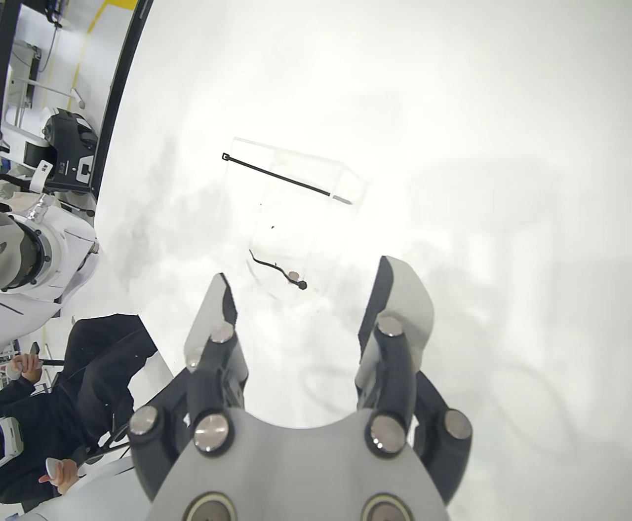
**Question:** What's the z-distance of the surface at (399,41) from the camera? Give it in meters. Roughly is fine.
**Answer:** 0.15m

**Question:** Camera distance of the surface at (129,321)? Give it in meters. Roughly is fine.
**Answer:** 0.94m

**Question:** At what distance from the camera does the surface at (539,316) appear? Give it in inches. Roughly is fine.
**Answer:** 5in

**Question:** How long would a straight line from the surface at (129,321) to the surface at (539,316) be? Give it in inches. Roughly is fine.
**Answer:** 47in

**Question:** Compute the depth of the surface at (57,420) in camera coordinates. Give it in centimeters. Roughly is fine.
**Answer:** 85cm

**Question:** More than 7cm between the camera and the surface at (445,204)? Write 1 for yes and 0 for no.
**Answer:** 1

